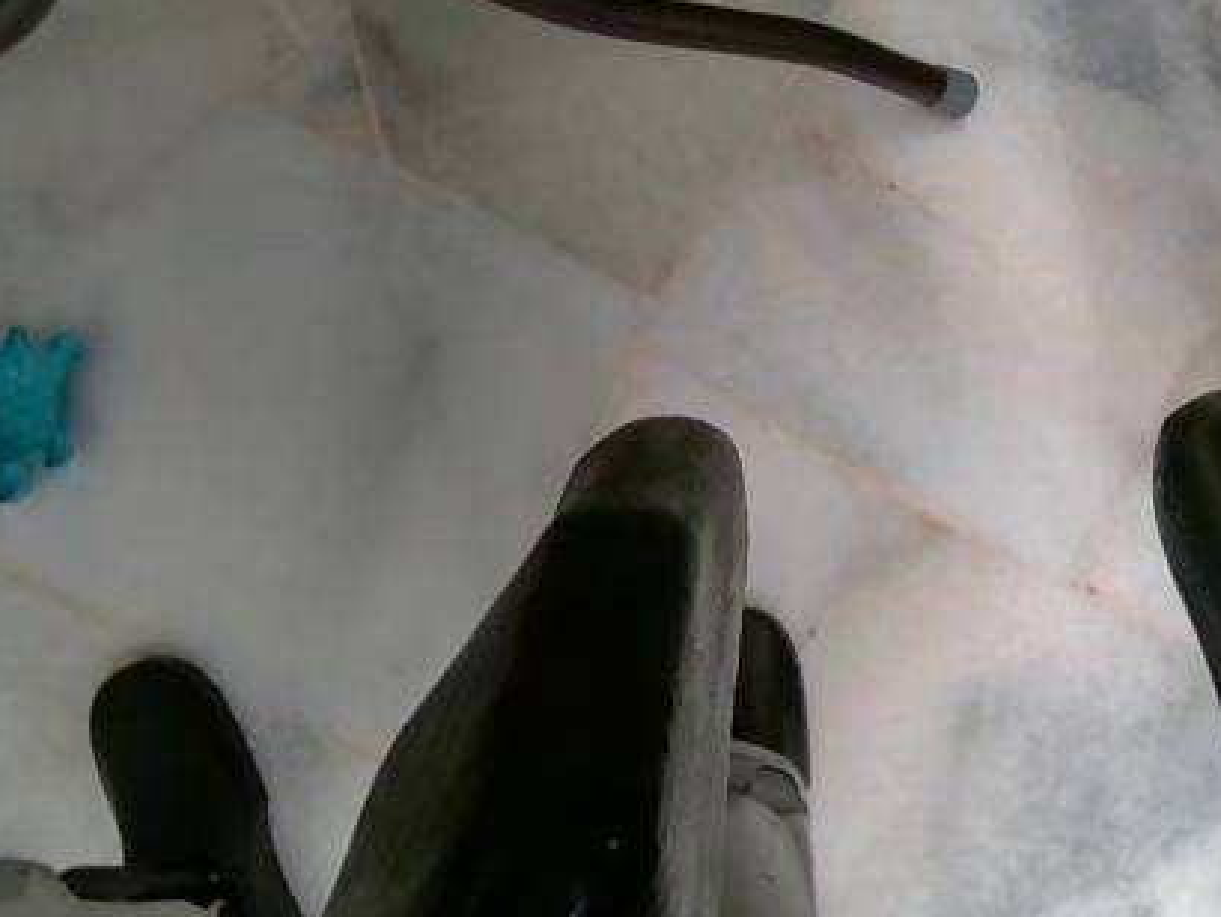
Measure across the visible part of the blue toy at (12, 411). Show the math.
True size ~ 9.2 cm
Edges: (10, 502), (15, 329)
Size in the image = sqrt((15 - 10)**2 + (502 - 329)**2) = 173 px
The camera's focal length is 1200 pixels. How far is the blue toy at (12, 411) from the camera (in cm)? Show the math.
Distance from the camera = focal length * true size / size in the image = 1200 * 9.2 / 173 = 63.8 cm
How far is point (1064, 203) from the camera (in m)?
0.684
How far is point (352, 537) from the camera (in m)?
0.644
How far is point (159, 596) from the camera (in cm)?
63.7
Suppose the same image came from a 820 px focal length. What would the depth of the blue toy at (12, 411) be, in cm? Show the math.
Distance from the camera = focal length * true size / size in the image = 820 * 9.2 / 173 = 43.6 cm
